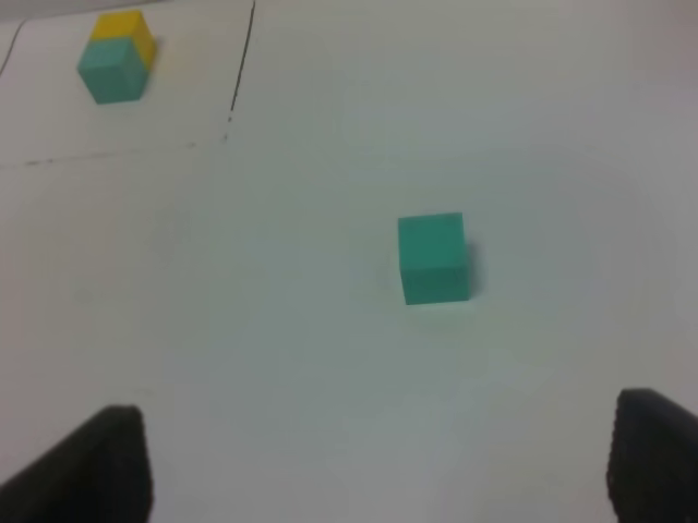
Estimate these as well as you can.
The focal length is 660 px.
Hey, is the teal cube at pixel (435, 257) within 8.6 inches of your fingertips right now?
no
